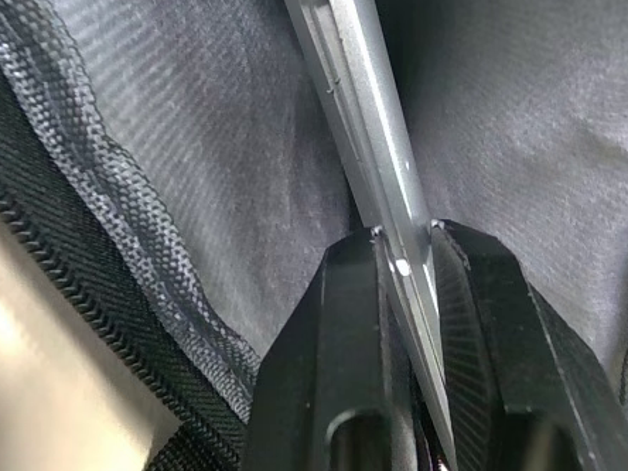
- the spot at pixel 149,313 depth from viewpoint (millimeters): 81
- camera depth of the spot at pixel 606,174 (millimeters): 91
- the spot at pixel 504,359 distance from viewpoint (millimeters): 62
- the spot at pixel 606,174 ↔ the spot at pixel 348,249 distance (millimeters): 48
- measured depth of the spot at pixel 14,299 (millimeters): 75
